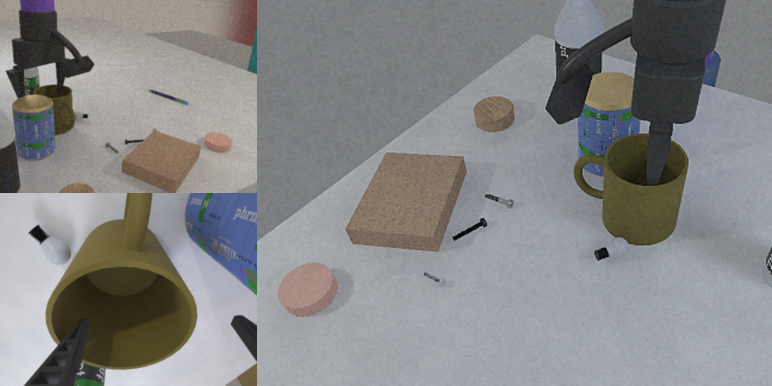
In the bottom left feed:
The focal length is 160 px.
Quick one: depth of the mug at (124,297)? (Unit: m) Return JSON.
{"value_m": 0.18}
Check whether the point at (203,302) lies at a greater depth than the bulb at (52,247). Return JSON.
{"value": true}
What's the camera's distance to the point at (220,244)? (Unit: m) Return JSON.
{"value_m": 0.09}
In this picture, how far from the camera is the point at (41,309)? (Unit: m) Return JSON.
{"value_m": 0.20}
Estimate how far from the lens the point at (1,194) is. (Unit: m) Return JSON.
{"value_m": 0.13}
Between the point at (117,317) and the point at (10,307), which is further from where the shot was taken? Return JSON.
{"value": "point at (10,307)"}
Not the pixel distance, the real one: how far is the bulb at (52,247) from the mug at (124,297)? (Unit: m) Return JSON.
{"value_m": 0.09}
